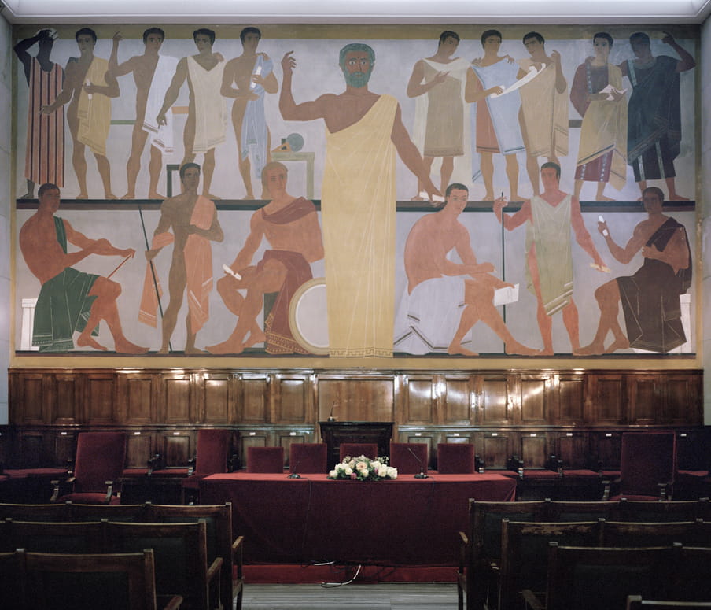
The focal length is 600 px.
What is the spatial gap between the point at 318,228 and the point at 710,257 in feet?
19.5

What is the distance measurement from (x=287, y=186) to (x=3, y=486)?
584cm

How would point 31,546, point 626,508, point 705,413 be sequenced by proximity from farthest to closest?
point 705,413, point 626,508, point 31,546

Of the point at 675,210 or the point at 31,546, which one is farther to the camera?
the point at 675,210

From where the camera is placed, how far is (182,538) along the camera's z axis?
3277 millimetres

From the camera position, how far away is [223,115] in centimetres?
938

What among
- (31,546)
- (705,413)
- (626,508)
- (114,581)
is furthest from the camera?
(705,413)

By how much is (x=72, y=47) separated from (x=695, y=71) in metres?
9.81

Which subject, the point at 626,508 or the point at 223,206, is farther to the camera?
the point at 223,206

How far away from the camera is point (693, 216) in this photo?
9.34m

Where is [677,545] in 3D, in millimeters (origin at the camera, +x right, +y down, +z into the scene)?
(1410, 1054, 2635)

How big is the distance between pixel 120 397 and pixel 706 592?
825 centimetres

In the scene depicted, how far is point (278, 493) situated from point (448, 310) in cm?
455

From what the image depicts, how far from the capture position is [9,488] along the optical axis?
8.27 meters

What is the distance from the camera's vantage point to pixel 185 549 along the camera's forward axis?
328 centimetres

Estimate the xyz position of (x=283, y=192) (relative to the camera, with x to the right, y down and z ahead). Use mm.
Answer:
(-1117, -1745, 9336)

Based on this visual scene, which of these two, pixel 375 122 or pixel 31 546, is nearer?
pixel 31 546

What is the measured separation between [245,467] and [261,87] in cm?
589

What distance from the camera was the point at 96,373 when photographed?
9164mm

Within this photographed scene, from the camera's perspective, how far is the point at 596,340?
30.2 feet

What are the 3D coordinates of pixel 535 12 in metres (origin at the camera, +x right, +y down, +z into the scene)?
(2.78, -4.51, 9.30)

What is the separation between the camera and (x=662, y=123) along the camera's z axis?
9398mm

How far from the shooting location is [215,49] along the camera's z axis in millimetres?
9484
